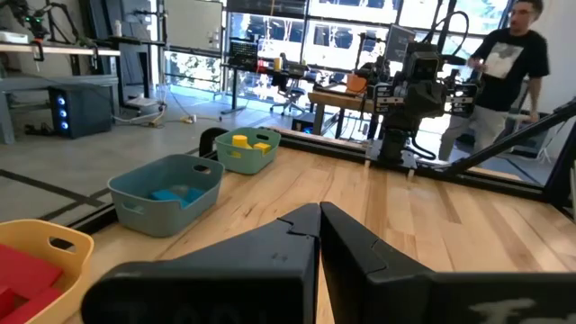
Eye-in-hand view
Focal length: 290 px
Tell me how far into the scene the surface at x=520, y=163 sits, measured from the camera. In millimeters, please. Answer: 3570 millimeters
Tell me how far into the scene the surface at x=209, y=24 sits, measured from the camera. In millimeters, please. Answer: 4498 millimeters
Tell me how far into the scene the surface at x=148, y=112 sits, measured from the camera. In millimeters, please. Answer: 3999 millimeters
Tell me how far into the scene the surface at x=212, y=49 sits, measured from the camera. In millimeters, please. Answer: 4607 millimeters
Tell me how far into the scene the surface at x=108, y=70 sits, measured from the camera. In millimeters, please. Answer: 3540 millimeters
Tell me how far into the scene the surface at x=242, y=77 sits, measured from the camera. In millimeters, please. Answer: 4794 millimeters
